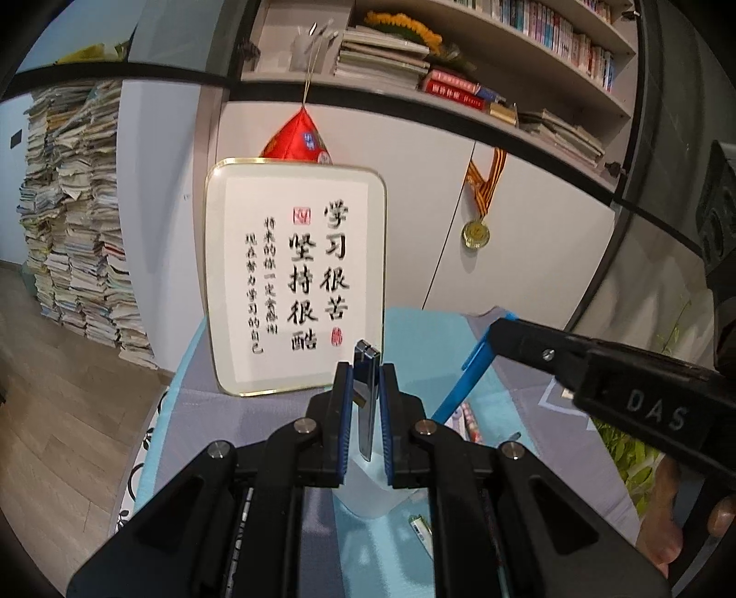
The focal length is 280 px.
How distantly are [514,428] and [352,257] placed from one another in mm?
289

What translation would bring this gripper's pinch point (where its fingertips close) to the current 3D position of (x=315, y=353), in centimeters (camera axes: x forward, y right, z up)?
(16.3, -5.8, -2.2)

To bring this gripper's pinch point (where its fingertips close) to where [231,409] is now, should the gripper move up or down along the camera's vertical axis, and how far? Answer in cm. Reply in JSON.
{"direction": "down", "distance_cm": 7.8}

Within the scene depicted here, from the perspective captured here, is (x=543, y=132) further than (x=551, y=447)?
Yes

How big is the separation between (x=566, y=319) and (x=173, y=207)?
3.708ft

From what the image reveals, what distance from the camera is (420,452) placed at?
7.1 centimetres

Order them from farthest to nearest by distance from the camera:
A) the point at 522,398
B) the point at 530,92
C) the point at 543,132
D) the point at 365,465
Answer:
the point at 530,92 > the point at 543,132 > the point at 522,398 > the point at 365,465

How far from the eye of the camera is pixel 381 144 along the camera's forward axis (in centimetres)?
47.7

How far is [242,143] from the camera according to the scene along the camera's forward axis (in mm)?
451

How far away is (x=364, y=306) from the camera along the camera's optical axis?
309 mm

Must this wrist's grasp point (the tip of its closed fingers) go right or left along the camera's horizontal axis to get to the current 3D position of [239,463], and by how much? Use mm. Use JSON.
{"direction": "left", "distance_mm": 37}

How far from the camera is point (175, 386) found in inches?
9.76

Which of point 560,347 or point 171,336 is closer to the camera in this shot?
point 560,347

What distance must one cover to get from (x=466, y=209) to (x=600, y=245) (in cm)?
48.1

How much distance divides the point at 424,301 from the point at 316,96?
1.725 feet

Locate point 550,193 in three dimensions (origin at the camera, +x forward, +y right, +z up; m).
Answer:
(0.537, 0.432, 0.254)

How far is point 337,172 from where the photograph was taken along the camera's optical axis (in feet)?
0.89

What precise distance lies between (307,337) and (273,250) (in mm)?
96

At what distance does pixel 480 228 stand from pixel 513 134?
0.23m

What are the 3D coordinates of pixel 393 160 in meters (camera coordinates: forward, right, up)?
(0.497, 0.047, 0.270)

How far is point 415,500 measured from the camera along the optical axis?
212 mm

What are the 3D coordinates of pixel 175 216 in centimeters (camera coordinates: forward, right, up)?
(45.9, -39.5, 17.1)

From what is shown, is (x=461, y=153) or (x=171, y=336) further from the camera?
(x=171, y=336)

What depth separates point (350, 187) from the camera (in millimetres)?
280

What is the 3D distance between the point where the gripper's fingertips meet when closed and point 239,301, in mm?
177

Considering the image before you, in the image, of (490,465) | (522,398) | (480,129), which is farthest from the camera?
(480,129)

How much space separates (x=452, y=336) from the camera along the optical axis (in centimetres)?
43.8
